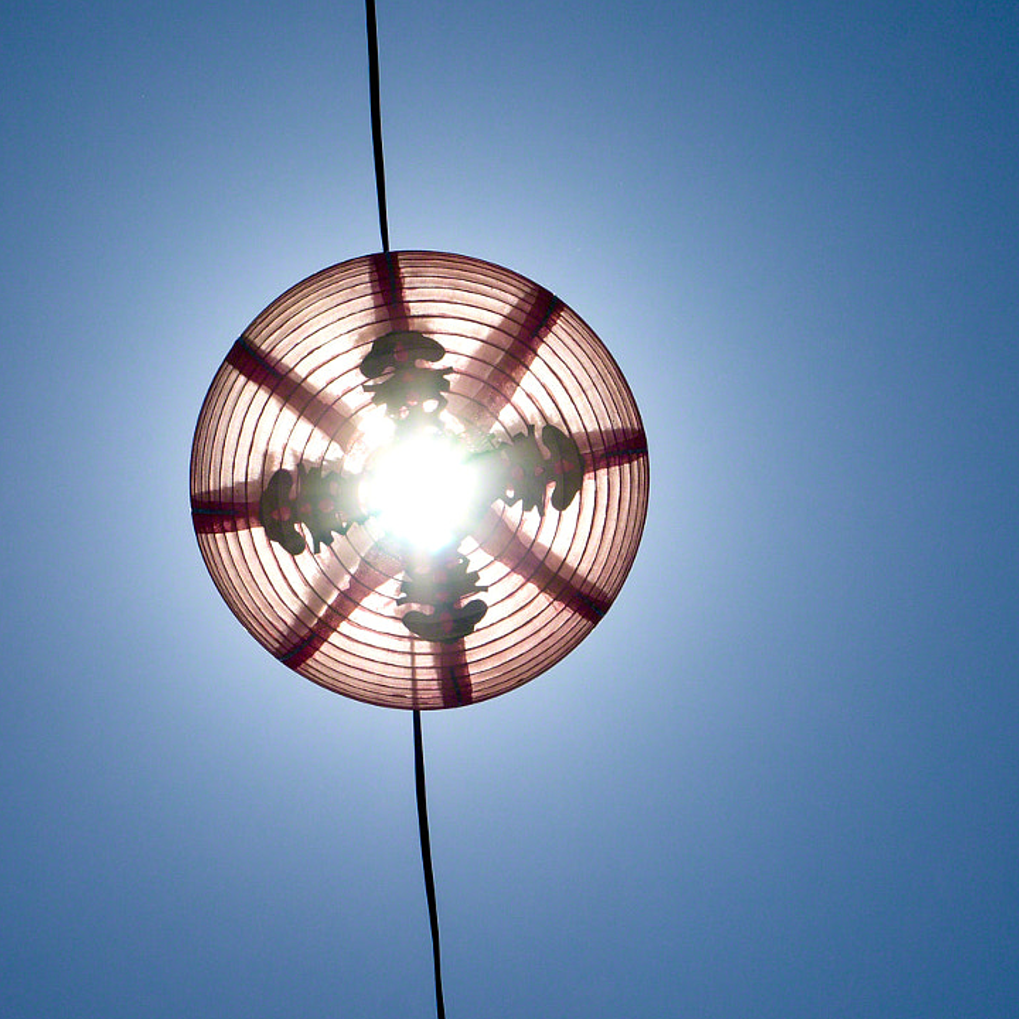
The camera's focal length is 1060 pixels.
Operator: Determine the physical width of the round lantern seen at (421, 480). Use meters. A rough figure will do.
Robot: 0.36
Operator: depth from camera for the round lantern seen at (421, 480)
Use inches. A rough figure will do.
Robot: 32
